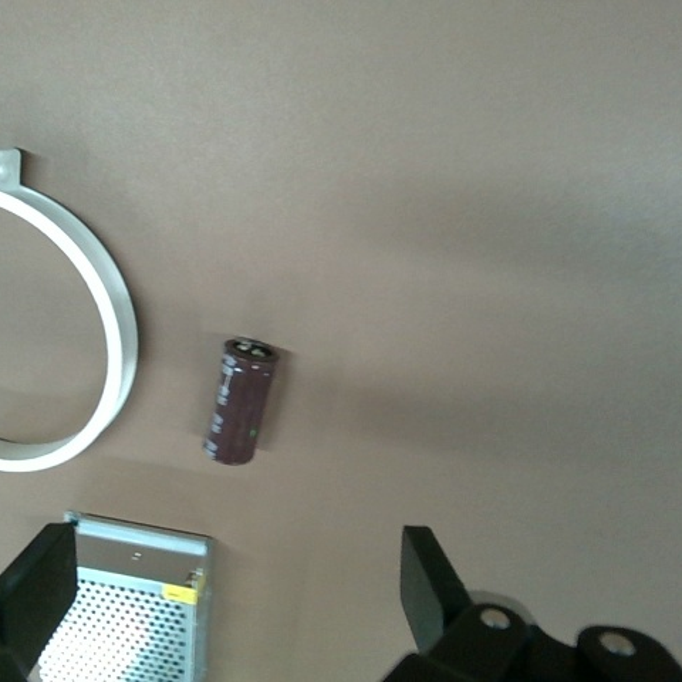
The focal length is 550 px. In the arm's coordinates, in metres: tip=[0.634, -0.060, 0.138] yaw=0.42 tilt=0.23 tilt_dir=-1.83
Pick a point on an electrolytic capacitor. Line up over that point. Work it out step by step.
Electrolytic capacitor: at (240, 401)
Going straight down, the gripper lands at: (292, 390)
Error right in the picture ≈ -0.024 m
Error up in the picture ≈ 0.003 m
Picture right, in the arm's axes = (cos(yaw), sin(yaw)) = (cos(0.42), sin(0.42)) = (0.913, 0.408)
Picture up, in the arm's axes = (-sin(yaw), cos(yaw)) = (-0.408, 0.913)
Move = error right × picture right + error up × picture up = -0.024 × (0.913, 0.408) + 0.003 × (-0.408, 0.913) = (-0.023, -0.007) m
New position = tip + move = (0.634, -0.060) + (-0.023, -0.007) = (0.611, -0.067) m
Length of the move = √((-0.023)² + (-0.007)²) = 0.024 m
Lined up before moving (within 0.02 m)? 0.024 ≥ 0.02, so no
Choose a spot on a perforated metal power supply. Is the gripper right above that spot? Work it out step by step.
Perforated metal power supply: at (128, 613)
Going straight down, the gripper lands at: (292, 390)
Error right in the picture ≈ -0.094 m
Error up in the picture ≈ -0.129 m
Picture right, in the arm's axes = (cos(yaw), sin(yaw)) = (cos(0.42), sin(0.42)) = (0.913, 0.408)
Picture up, in the arm's axes = (-sin(yaw), cos(yaw)) = (-0.408, 0.913)
Move = error right × picture right + error up × picture up = -0.094 × (0.913, 0.408) + (-0.129) × (-0.408, 0.913) = (-0.033, -0.156) m
New position = tip + move = (0.634, -0.060) + (-0.033, -0.156) = (0.601, -0.216) m
Length of the move = √((-0.033)² + (-0.156)²) = 0.159 m
Lined up (within 0.02 m)? 0.159 ≥ 0.02, so no
